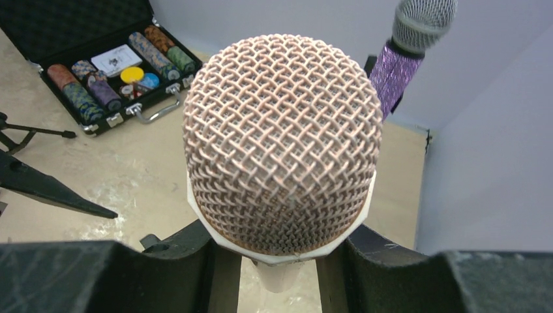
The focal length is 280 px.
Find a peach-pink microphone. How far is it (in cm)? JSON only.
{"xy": [283, 124], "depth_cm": 6.3}
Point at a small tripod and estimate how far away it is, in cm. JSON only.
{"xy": [14, 147], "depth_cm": 52.7}
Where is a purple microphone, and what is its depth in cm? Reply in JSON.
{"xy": [425, 16], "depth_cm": 24.3}
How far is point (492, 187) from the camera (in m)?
0.450
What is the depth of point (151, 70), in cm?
67.3
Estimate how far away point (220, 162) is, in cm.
6.2
